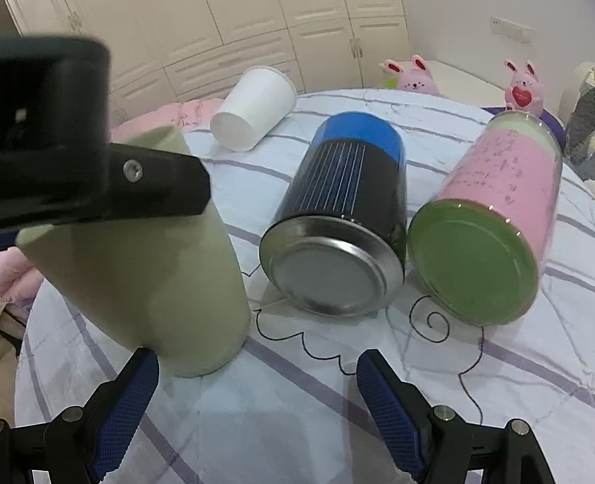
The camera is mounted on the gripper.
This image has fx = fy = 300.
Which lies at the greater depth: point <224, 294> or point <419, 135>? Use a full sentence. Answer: Of point <224, 294> and point <419, 135>, the camera is farther from point <419, 135>.
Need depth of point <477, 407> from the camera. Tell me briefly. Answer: Along the camera's viewing axis, point <477, 407> is 3.8 in out.
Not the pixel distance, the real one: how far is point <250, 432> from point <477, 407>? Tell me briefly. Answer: Point <250, 432> and point <477, 407> sit about 3.9 in from each other.
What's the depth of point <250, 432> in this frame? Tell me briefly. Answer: Along the camera's viewing axis, point <250, 432> is 4.3 in out.
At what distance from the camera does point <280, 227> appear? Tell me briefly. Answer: The scene depth at point <280, 227> is 4.6 in.
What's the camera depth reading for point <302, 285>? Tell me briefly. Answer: The camera is separated from point <302, 285> by 5.0 in.
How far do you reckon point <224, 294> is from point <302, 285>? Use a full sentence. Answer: In the real scene, point <224, 294> and point <302, 285> are separated by 1.3 in, point to point.
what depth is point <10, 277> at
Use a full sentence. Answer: In this image, the depth of point <10, 277> is roughly 27.3 in.
